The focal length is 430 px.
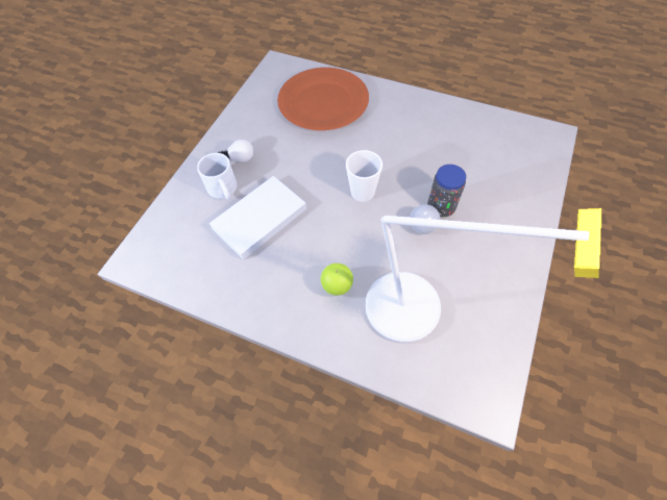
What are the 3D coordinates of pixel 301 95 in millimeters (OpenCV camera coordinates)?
(-90, -440, 1213)

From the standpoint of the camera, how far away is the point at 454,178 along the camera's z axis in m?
0.905

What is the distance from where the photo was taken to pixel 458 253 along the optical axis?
0.947m

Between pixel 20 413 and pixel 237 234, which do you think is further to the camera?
pixel 20 413

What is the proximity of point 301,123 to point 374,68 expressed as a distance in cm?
177.8

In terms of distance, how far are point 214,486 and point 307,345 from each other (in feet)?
3.447

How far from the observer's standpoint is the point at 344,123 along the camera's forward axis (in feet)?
3.732

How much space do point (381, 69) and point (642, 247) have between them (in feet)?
5.722

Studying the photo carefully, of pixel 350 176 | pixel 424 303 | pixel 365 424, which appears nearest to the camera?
pixel 424 303

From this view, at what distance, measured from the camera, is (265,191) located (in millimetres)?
1018

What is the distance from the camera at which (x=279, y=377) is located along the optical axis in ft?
5.739

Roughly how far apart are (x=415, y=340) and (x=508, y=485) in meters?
1.071

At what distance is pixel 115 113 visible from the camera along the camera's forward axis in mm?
2562

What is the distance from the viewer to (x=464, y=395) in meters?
0.797

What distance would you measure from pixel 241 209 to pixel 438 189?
44.8 cm

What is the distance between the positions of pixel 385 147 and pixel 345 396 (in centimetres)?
104.2

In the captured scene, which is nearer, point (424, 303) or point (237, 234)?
point (424, 303)

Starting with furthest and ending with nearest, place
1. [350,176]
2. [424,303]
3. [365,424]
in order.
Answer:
[365,424], [350,176], [424,303]

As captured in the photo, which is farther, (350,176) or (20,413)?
(20,413)

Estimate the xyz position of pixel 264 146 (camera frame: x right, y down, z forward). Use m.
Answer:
(-0.183, -0.274, 1.126)

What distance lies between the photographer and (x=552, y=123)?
3.720 feet

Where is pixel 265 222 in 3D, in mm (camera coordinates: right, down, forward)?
(-156, -63, 973)

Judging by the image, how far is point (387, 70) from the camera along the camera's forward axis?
267.6cm
